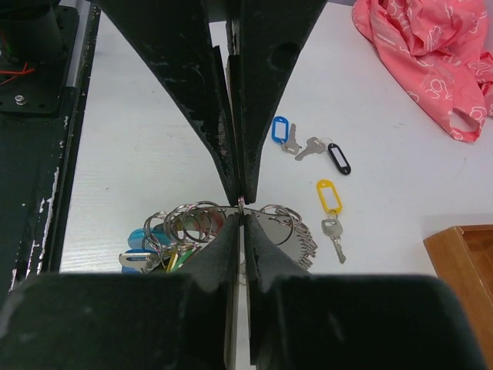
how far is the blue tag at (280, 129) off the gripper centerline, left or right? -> 4.9 centimetres to the right
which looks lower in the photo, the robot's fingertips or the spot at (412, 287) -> the spot at (412, 287)
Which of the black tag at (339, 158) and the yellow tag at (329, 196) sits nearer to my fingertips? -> the yellow tag
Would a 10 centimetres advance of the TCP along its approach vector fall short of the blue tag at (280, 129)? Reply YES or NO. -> YES
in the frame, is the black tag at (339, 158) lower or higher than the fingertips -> higher
